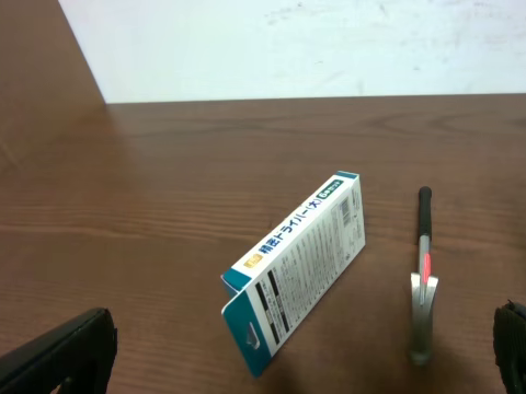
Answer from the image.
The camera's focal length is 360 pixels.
Prompt: Could you tell me how long the box @ (x=278, y=279) is in the real world? Report lengths in cm. Leave out the unit.
Response: 14.4

